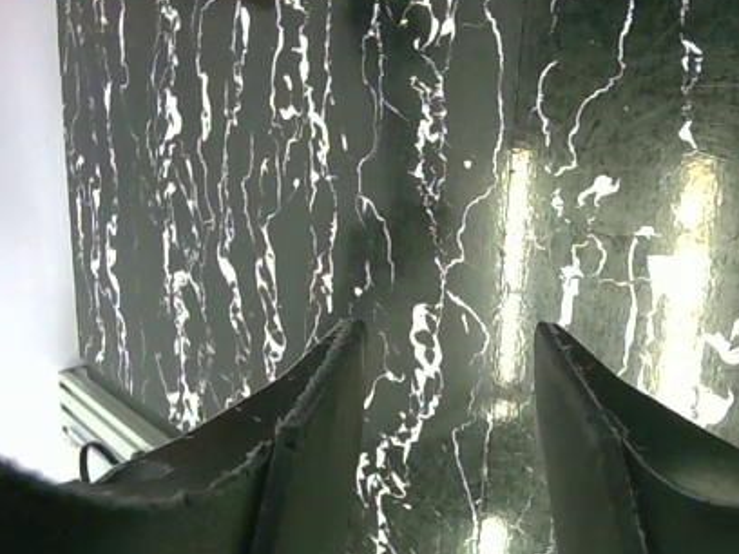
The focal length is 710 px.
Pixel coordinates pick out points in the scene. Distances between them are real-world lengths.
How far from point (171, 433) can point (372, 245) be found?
0.365 metres

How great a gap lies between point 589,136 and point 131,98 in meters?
0.473

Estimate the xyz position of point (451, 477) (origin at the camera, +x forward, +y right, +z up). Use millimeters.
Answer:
(428, 50, -120)

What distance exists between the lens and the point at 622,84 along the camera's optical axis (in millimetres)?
302

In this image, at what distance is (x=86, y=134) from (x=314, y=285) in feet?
1.245

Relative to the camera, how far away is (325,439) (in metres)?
0.107

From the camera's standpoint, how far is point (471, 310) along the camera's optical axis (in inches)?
15.45

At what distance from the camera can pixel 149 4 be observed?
1.989 ft

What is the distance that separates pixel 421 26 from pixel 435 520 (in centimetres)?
29.6

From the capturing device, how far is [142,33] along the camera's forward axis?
2.051ft

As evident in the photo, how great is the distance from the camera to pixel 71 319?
87.2 cm

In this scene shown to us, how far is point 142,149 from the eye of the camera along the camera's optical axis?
2.162 feet

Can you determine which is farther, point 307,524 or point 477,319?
point 477,319

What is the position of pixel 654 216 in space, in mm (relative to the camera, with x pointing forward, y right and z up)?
(301, 126, 27)

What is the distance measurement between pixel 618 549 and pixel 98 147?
0.728 meters

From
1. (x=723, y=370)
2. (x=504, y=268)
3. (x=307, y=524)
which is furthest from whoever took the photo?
(x=504, y=268)

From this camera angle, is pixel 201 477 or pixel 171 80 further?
pixel 171 80

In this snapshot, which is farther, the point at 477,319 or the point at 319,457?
the point at 477,319

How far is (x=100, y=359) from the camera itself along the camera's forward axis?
812 mm

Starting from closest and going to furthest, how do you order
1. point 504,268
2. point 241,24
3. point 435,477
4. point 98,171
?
point 504,268 < point 435,477 < point 241,24 < point 98,171

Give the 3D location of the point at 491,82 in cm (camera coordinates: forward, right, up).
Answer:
(35.6, 6.3, 10.0)

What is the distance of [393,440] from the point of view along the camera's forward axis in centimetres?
46.2

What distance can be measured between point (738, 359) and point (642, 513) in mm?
254
